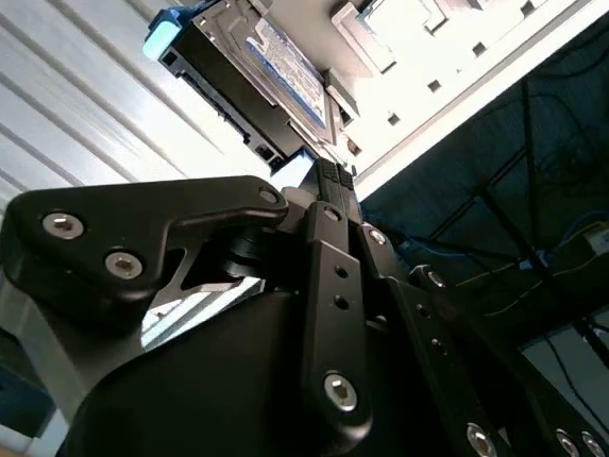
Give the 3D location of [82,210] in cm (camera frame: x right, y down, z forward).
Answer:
(-4.1, -0.3, 7.7)

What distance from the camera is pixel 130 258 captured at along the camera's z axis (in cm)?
7.4

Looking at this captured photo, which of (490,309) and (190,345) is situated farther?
(490,309)

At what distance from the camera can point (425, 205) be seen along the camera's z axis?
131.3 centimetres

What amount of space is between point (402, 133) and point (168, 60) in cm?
22.6

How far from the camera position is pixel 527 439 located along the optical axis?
3.31 inches

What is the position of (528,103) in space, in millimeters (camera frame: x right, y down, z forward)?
(617, -344, 1143)

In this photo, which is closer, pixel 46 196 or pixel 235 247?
pixel 46 196

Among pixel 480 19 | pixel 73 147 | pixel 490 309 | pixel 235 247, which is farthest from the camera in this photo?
pixel 490 309

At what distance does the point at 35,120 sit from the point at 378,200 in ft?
3.521

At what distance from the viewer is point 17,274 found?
0.227 feet

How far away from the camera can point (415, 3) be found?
27.5cm

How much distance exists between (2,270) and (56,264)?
0.014 m

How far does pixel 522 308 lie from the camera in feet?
5.118

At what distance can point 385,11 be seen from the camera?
0.277 metres

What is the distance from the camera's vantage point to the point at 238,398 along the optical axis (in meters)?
0.066

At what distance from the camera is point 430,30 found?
0.941ft

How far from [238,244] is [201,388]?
4.9 cm

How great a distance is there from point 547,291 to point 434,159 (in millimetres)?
720

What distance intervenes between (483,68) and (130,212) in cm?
31.2

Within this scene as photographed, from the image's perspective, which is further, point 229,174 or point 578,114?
point 578,114

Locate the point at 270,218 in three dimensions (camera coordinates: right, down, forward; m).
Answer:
(-0.009, -0.003, 0.110)

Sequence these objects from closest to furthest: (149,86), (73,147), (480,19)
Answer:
(480,19) → (149,86) → (73,147)
